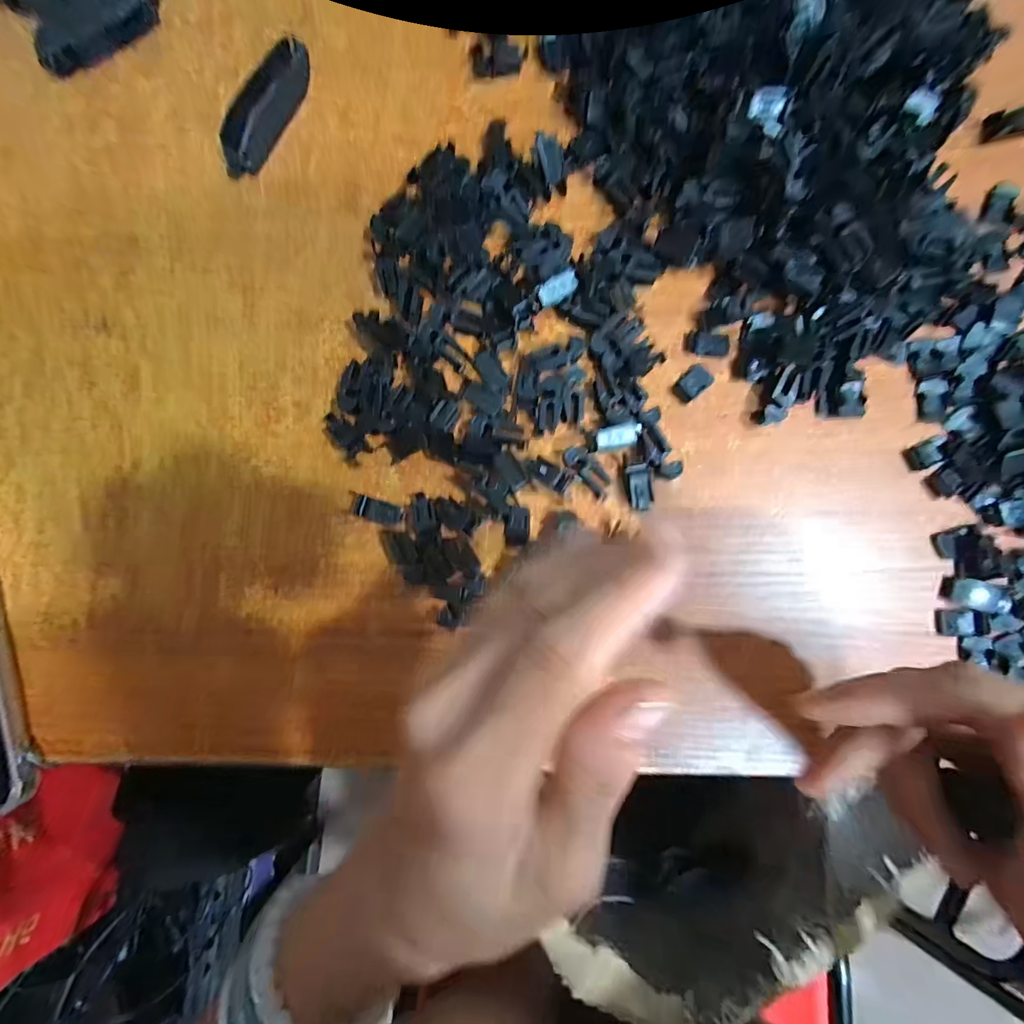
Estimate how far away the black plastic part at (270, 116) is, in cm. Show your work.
Edge pixels: (304, 44), (225, 169)
True span ≈ 7.8 cm
Span in the image = √((304 - 225)² + (169 - 44)²) = 148 px
Focal length ≈ 480 px
Depth = focal length × true span / span in the image = 480 × 7.8 / 148 = 25.3 cm
